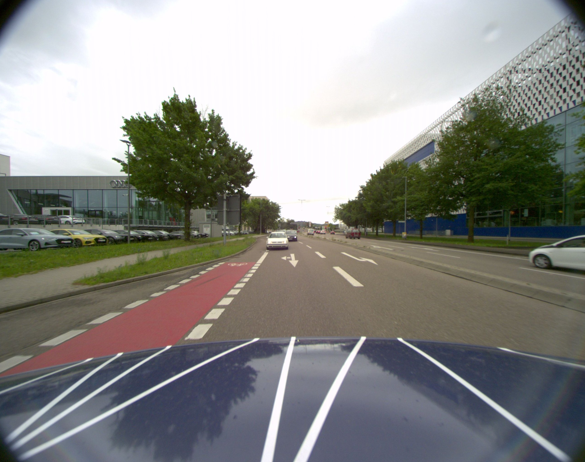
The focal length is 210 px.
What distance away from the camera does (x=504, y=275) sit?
745 cm

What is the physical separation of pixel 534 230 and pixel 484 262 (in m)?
33.1

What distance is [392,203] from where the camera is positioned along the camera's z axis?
39.7 m

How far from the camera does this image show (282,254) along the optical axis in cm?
1449

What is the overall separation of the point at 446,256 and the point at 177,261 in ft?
51.9

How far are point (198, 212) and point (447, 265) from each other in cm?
6477

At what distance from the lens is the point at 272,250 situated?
16785mm

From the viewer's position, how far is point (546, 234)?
28995 millimetres

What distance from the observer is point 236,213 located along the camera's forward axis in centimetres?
1880

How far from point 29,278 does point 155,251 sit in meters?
8.12

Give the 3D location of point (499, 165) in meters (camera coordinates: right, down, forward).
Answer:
(20.49, -6.48, 20.50)

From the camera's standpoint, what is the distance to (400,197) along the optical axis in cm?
3457

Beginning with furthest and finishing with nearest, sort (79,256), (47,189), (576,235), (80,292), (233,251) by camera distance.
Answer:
(47,189) > (576,235) > (233,251) > (79,256) > (80,292)

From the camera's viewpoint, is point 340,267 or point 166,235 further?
point 166,235

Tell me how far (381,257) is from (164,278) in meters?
10.6

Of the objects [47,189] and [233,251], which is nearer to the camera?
[233,251]

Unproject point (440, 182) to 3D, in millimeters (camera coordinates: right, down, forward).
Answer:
(19100, -6211, 26772)

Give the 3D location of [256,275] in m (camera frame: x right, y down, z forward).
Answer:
(-1.39, 1.70, 7.94)

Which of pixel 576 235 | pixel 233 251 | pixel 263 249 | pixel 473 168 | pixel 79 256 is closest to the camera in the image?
pixel 79 256

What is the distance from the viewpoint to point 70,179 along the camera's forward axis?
39138mm

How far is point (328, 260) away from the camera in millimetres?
11022

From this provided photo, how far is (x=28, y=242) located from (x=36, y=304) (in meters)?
12.1

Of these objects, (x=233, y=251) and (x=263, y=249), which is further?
(x=263, y=249)
